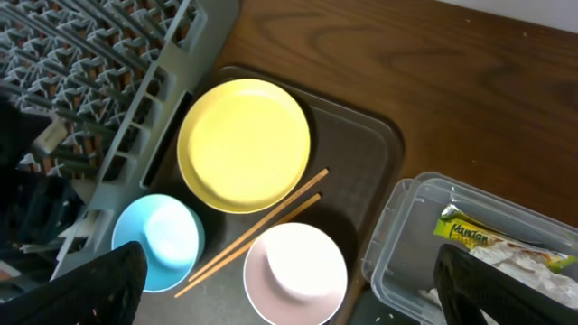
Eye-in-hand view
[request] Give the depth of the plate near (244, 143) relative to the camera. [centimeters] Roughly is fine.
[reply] 42 cm.
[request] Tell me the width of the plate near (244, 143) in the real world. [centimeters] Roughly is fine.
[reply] 19 cm.
